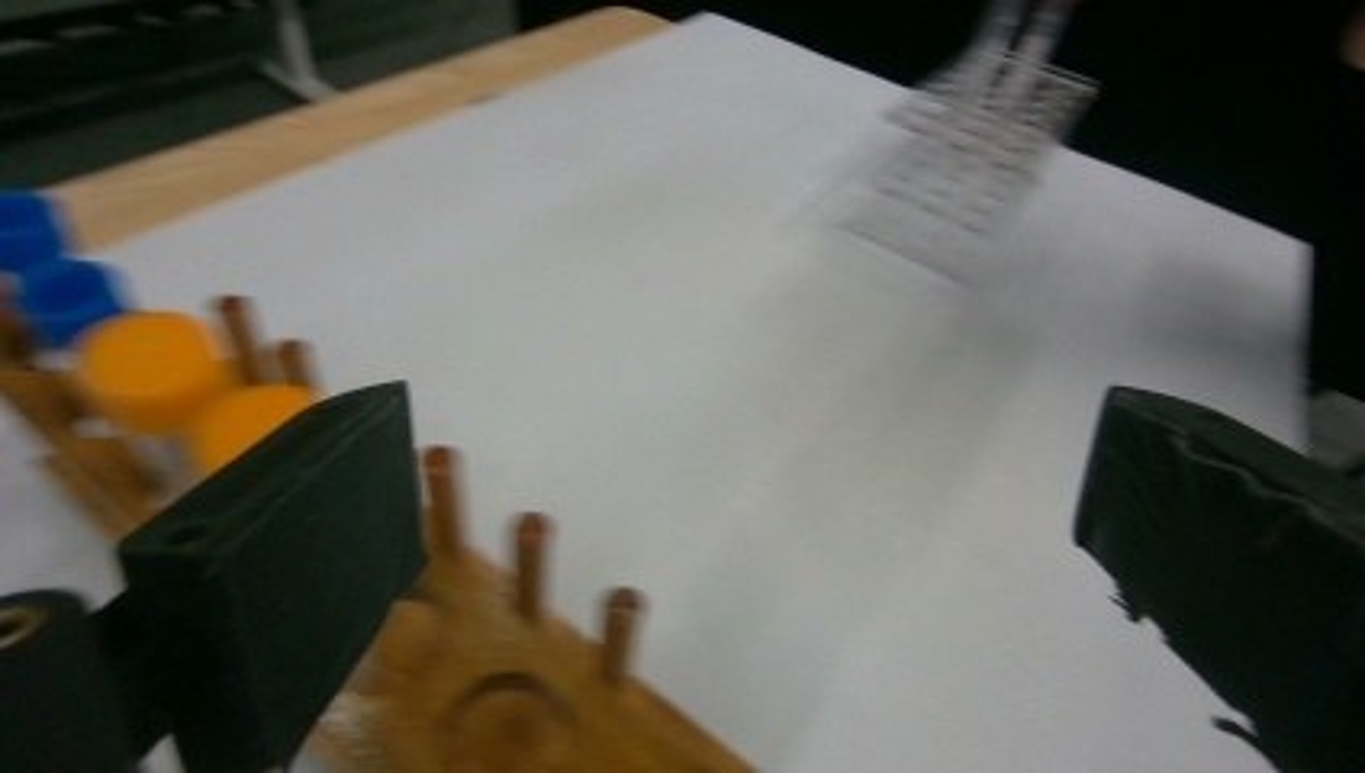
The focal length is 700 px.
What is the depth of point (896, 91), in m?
0.57
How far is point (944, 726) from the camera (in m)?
0.22
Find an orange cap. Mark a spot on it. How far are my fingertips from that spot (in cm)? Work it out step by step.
Where the fingertips would meet: pixel (741, 434), depth ~ 11.4 cm
Orange cap: pixel (149, 362), depth ~ 11.8 cm
Forward = object depth - fingertip depth = 11.8 - 11.4 = 0.4 cm
Right of the fingertips ~ -10.0 cm
Down from the fingertips ~ -1.2 cm
Distance = sqrt(forward**2 + right**2 + down**2) = sqrt(0.4**2 + (-10.0)**2 + (-1.2)**2) = 10.1 cm
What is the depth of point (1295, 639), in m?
0.06
